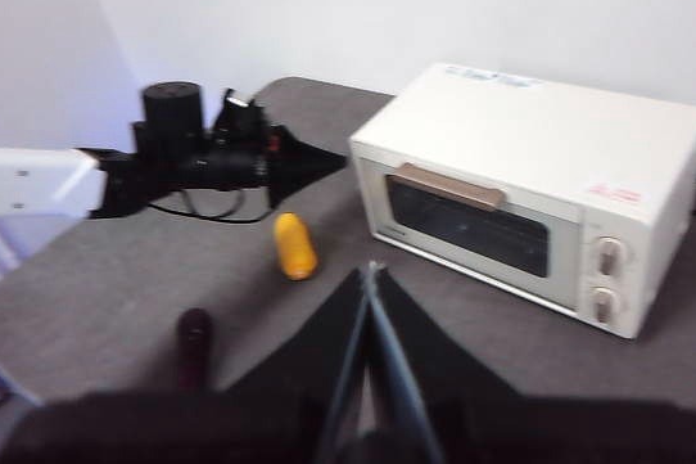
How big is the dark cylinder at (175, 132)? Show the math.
Real size ~ 8.6 cm
Endpoints: (169, 83), (179, 161)
Size in the image = sqrt((179 - 169)**2 + (161 - 83)**2) = 79 px
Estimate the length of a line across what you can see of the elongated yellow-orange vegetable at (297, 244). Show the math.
Real size ~ 4.7 cm
Endpoints: (278, 251), (310, 240)
Size in the image = sqrt((310 - 278)**2 + (251 - 240)**2) = 34 px
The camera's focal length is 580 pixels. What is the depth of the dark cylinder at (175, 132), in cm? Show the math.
Distance = focal length * real size / size in the image = 580 * 8.6 / 79 = 63.1 cm
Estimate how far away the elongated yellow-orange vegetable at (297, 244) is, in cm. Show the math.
Distance = focal length * real size / size in the image = 580 * 4.7 / 34 = 80.2 cm
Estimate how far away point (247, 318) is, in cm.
78.4
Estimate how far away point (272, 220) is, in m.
0.93
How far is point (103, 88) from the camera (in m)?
1.60
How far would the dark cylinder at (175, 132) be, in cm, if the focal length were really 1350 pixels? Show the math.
Distance = focal length * real size / size in the image = 1350 * 8.6 / 79 = 147.0 cm
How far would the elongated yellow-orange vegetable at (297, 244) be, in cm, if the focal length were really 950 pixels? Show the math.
Distance = focal length * real size / size in the image = 950 * 4.7 / 34 = 131.3 cm
